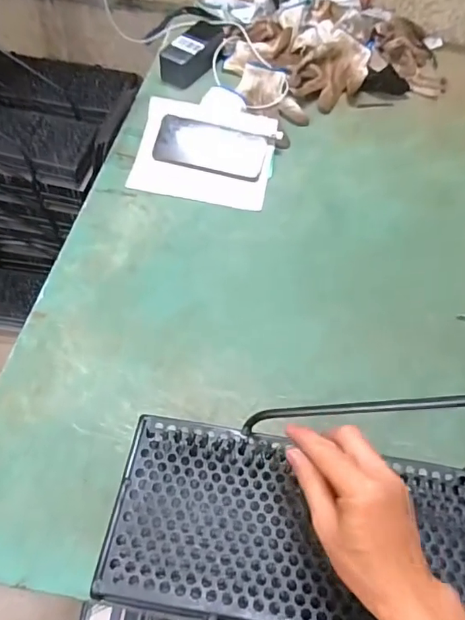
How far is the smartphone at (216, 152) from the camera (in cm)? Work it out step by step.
Edges: (156, 137), (264, 160)
True size across the view ≈ 16.7 cm
Apparent size = sqrt((264 - 156)^2 + (160 - 137)^2) = 110 px
Focal length ≈ 500 px
Depth = focal length * true size / apparent size = 500 * 16.7 / 110 = 75.9 cm
